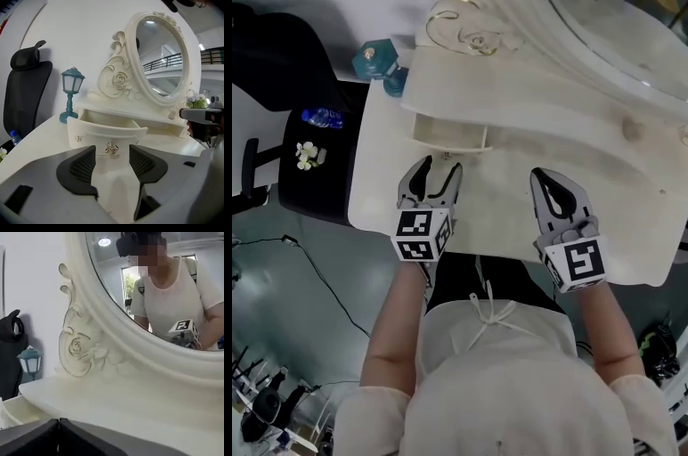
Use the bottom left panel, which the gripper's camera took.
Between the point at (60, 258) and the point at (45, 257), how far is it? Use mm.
~128 millimeters.
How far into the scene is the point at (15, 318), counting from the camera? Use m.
~0.549 meters.
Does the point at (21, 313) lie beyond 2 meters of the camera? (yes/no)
No.
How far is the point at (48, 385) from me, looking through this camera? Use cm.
~29.7 centimeters.
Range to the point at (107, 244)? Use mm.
~305 millimeters.
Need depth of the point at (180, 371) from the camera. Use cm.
~21.5 centimeters.
